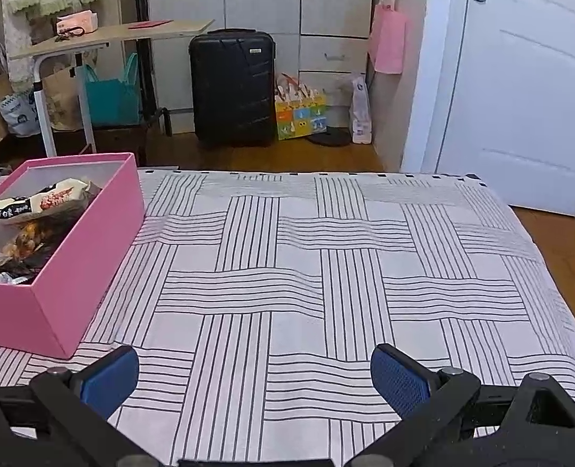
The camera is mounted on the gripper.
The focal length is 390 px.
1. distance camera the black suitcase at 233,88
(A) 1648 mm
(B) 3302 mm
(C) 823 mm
A
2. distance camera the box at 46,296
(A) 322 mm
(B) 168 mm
A
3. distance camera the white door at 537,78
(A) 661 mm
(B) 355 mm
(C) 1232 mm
C
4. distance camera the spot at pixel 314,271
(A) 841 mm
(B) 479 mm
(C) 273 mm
B
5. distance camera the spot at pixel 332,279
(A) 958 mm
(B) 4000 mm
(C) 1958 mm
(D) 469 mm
D
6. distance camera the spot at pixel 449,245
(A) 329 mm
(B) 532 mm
B
